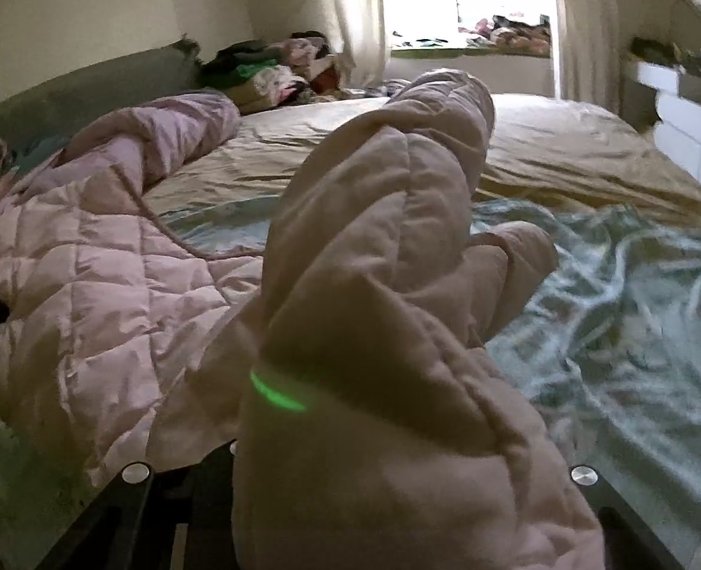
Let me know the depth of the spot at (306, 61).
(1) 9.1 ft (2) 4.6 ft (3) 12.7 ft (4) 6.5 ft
4

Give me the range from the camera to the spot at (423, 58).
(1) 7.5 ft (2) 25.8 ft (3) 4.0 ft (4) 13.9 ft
1

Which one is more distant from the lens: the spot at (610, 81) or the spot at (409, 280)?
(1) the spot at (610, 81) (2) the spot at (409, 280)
1

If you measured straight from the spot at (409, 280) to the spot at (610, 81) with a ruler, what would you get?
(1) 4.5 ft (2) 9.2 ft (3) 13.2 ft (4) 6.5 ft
2

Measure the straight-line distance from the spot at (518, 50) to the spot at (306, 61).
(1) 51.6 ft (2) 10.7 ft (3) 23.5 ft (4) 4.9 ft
4

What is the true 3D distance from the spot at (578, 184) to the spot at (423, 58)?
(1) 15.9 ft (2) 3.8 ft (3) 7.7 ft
3

